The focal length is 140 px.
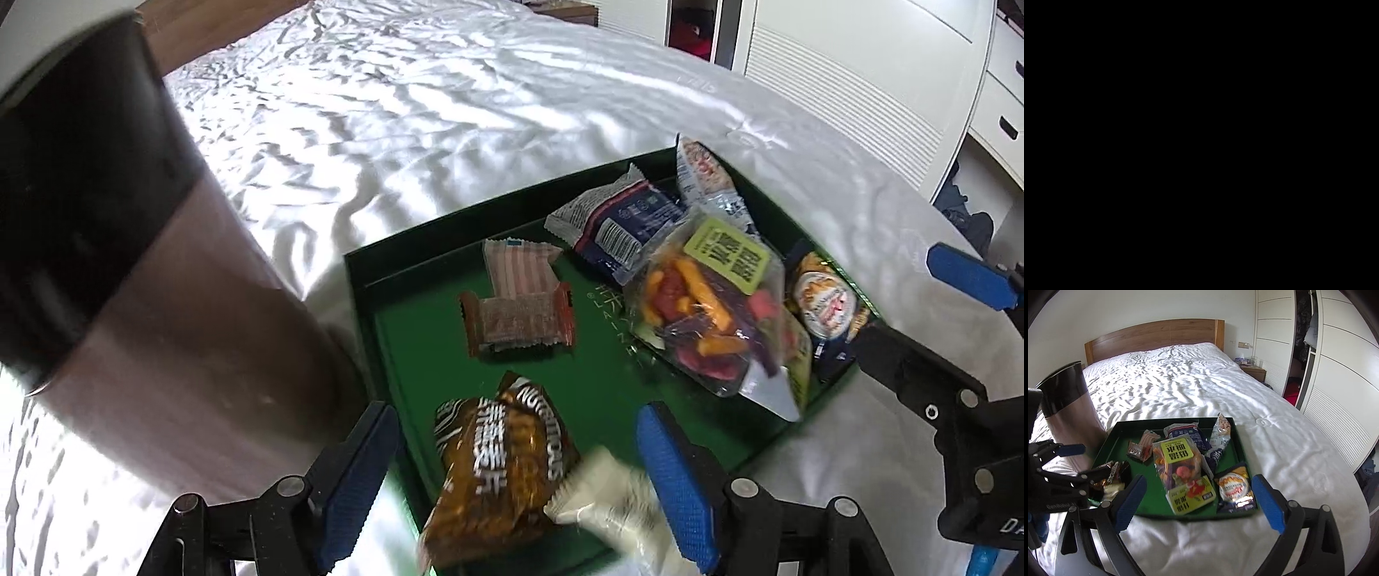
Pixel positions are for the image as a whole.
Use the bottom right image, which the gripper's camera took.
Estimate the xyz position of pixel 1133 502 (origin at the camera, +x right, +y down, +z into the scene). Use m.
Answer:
(-0.048, 0.048, 0.082)

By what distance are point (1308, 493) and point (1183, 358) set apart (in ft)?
4.08

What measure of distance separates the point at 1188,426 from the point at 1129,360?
4.003 feet

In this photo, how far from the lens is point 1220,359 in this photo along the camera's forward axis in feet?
3.55

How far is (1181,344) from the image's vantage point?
132.2 cm

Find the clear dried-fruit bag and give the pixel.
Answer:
(1181, 466)

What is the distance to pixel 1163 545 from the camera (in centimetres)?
13.6

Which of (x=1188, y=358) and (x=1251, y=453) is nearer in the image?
(x=1251, y=453)

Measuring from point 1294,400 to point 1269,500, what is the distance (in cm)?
158.5

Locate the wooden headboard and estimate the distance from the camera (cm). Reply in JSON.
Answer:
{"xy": [1155, 334], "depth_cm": 118.9}

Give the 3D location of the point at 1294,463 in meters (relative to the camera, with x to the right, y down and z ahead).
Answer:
(0.197, 0.054, 0.223)

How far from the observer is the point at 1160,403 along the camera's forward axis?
0.41 metres

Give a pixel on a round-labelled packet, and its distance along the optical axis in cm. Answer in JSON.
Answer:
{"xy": [1234, 485], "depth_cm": 19.2}

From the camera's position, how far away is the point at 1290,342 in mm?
859

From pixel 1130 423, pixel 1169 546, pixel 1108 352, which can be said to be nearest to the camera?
pixel 1169 546

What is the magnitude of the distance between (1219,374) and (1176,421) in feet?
1.46

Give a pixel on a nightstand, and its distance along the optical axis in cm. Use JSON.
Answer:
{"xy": [1254, 370], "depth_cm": 139.7}

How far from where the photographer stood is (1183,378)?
0.60m

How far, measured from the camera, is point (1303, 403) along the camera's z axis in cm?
96.0

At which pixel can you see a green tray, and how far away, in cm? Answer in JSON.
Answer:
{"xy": [1160, 421], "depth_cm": 31.2}

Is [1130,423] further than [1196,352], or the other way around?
[1196,352]

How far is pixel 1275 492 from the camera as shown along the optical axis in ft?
0.27
